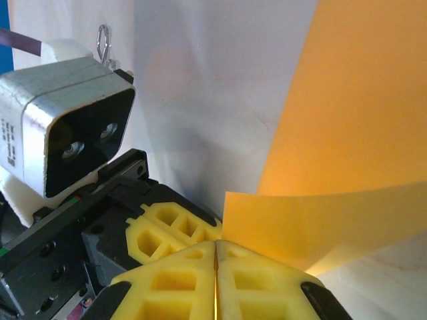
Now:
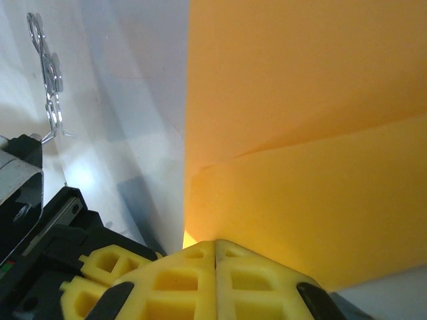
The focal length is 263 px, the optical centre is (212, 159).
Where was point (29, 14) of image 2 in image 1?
[102, 25]
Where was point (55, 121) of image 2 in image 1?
hidden
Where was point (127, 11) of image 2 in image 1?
[232, 24]
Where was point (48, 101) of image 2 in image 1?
hidden
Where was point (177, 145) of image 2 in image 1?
[260, 135]
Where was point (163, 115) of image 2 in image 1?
[249, 109]
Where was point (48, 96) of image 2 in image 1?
hidden
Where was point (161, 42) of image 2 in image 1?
[266, 49]
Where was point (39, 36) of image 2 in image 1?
[106, 44]
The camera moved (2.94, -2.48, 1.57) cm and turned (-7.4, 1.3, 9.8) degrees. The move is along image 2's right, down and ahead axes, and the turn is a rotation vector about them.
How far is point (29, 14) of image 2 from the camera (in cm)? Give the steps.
Same point in image 1: (102, 25)
Lens distortion: small
Without the rotation = (102, 25) rotated by (7.4, -1.3, -9.8) degrees = (60, 1)
Shift in x = 60 - 29 = 31 px
Pixels from centre = 60 - 212 = -152 px
Depth = (focal length × move right - pixels from centre × move ahead) / shift = (263 × 2.94 - (-152) × 1.57) / 31 = (773.22 - (-238.64)) / 31 = 1011.86 / 31 = 32.6 cm
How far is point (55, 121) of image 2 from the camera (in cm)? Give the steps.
Same point in image 1: hidden, so can't triangulate
Depth by eye ≈ 42.2 cm
